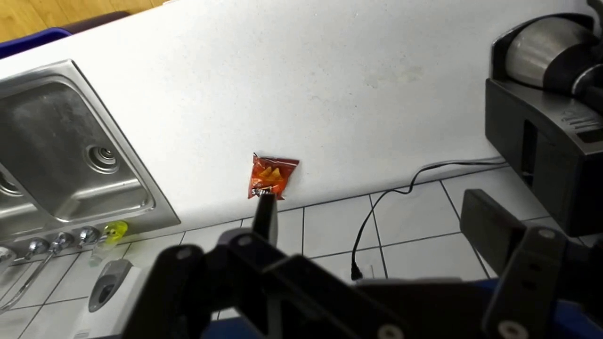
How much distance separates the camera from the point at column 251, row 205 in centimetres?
105.0 cm.
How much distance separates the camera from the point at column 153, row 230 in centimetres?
112.5 cm.
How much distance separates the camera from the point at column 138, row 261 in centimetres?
105.8 cm.
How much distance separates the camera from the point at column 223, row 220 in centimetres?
108.9 cm.
